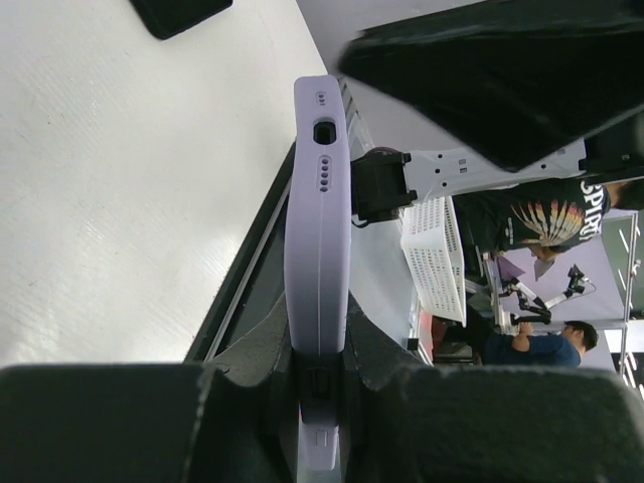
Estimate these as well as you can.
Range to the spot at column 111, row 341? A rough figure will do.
11 in
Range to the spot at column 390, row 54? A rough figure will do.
5 in
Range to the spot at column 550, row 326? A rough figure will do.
122 in
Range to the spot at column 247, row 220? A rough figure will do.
17 in
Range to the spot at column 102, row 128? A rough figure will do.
12 in
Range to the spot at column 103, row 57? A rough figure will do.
12 in
